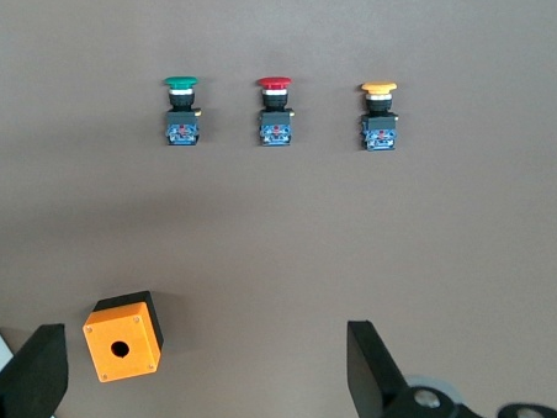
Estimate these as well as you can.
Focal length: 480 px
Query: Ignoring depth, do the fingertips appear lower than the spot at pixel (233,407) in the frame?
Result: No.
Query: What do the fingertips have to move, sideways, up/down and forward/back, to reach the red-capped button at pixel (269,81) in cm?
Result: 4.9 centimeters right / 10.0 centimeters up / 39.1 centimeters forward.
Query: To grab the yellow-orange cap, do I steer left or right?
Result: Right.
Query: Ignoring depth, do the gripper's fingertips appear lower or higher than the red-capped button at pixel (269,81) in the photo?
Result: Lower.
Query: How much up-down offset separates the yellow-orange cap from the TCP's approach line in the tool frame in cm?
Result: 9.4 centimeters up.
